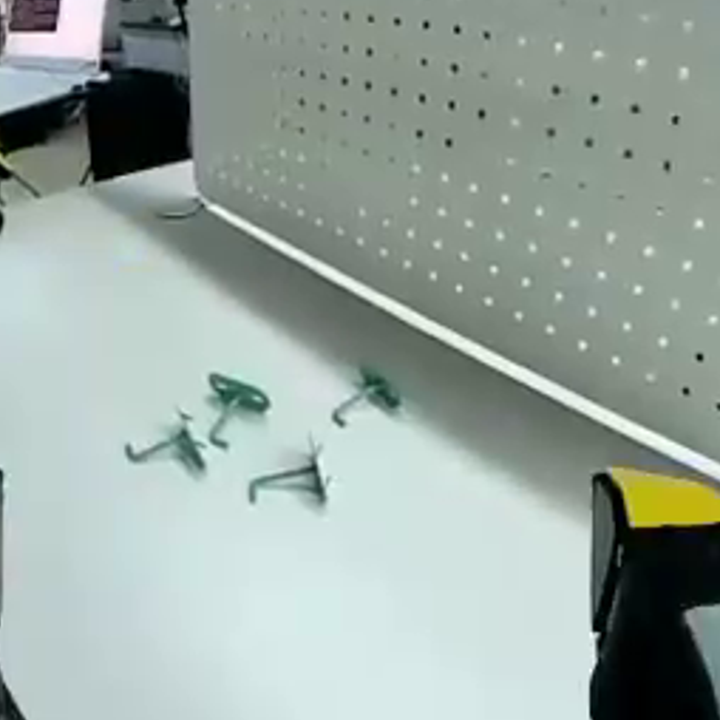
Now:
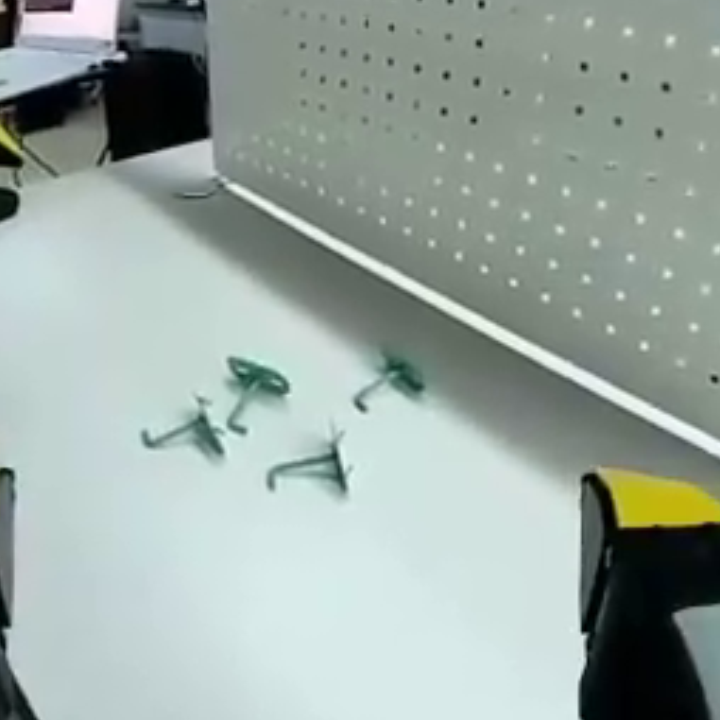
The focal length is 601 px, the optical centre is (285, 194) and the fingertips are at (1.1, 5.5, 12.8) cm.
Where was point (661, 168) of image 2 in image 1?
[632, 187]
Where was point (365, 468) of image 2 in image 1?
[344, 480]
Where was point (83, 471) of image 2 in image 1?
[69, 485]
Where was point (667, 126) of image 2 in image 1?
[637, 146]
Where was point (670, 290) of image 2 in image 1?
[641, 306]
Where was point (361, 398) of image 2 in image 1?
[339, 413]
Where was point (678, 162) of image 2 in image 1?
[648, 182]
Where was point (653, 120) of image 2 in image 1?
[623, 141]
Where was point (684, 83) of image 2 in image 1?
[654, 105]
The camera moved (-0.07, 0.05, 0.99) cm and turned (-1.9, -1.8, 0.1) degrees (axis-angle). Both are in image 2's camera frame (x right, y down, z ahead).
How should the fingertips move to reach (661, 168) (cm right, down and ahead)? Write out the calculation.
In image 1: (632, 187)
Lens distortion: too large to triangulate
Depth ≈ 28.4 cm
Right of the camera ≈ 20.7 cm
Down from the camera ≈ -1.5 cm
From the fingertips = (right, down, depth) − fingertips = (20.7, -1.5, 28.4) − (1.1, 5.5, 12.8) = (19.6, -7.0, 15.6) cm
Between the fingers? no
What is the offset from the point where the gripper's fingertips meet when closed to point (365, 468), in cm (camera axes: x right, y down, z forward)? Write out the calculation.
In image 1: (344, 480)
Lens distortion: too large to triangulate
Depth ≈ 30.5 cm
Right of the camera ≈ 4.4 cm
Down from the camera ≈ 15.1 cm
From the fingertips = (right, down, depth) − fingertips = (4.4, 15.1, 30.5) − (1.1, 5.5, 12.8) = (3.3, 9.6, 17.7) cm
Between the fingers? no
